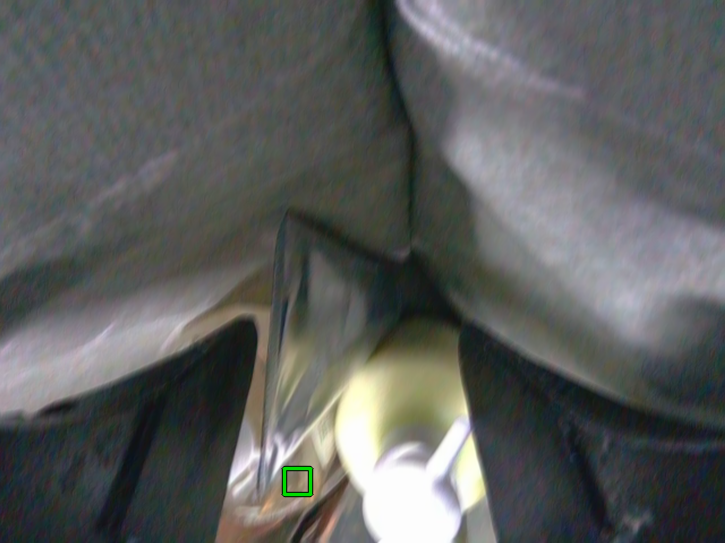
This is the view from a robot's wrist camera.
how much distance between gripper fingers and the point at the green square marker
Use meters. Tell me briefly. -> 0.076 m.
